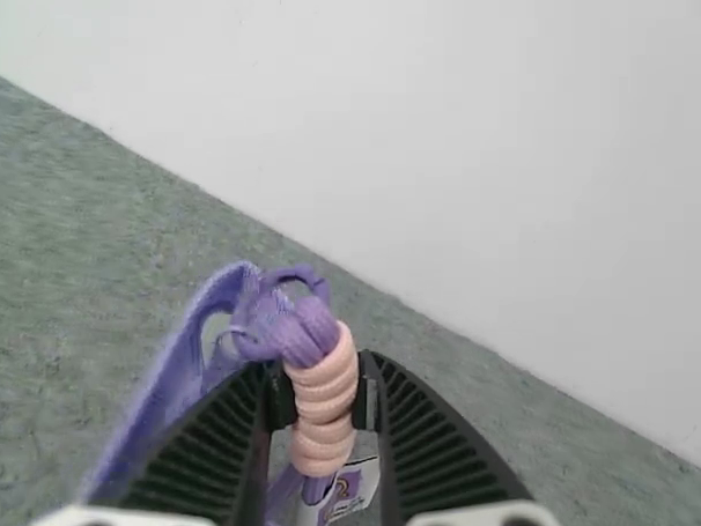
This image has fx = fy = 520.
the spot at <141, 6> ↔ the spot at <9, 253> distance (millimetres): 218
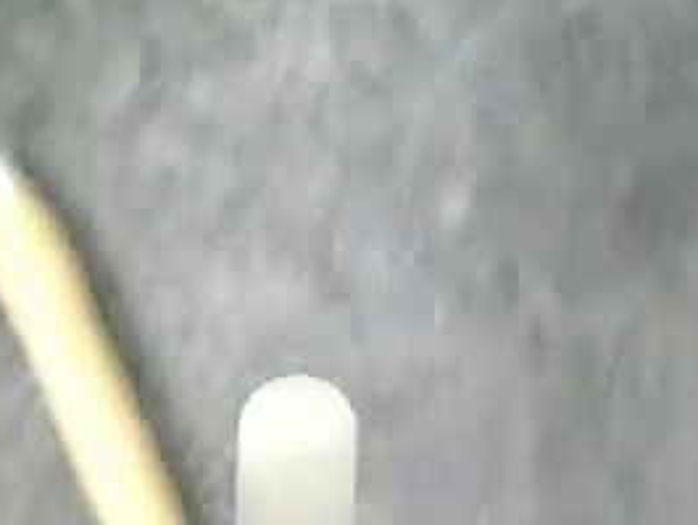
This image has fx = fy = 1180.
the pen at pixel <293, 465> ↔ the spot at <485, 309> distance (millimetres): 77
